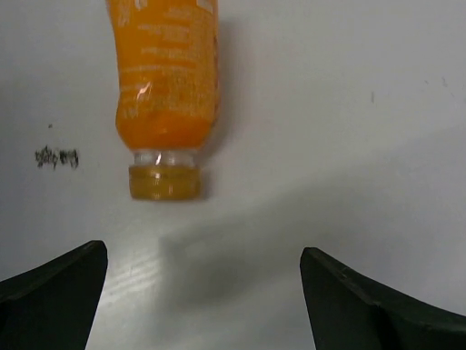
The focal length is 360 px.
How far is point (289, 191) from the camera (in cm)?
22.2
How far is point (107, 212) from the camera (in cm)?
22.4
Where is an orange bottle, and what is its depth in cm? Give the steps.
Location: (166, 31)
Edges: (120, 96), (219, 94)
Span in pixels = √((219 − 120)² + (96 − 94)²) = 99 px
Physical span ≈ 5.2 cm
Distance = focal length × physical span ÷ span in pixels = 360 × 5.2 ÷ 99 = 18.9 cm
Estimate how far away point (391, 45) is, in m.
0.229
